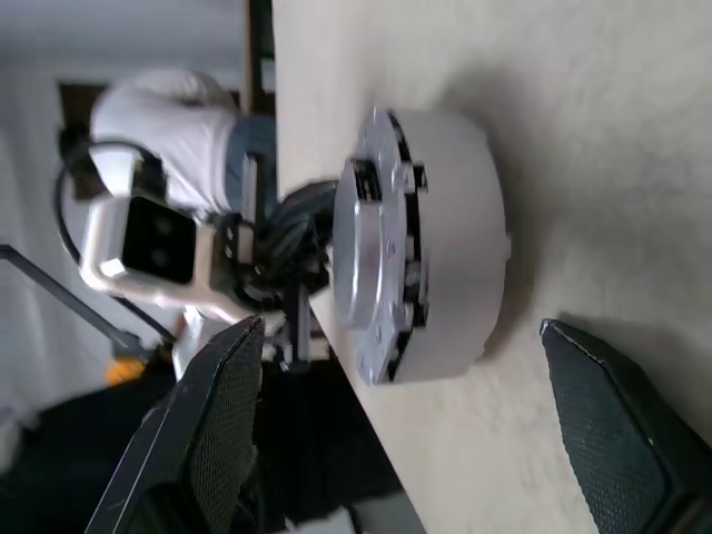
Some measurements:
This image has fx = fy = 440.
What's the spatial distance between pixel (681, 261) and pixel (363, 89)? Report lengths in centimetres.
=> 19.2 centimetres
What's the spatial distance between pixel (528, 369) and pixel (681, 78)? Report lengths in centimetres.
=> 7.5 centimetres
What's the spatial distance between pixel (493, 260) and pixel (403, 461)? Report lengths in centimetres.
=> 15.2 centimetres
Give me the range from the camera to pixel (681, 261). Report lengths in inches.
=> 3.0 inches
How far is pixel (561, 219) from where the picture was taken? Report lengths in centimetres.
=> 10.2 centimetres
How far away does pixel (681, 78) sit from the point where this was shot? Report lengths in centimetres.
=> 7.3 centimetres
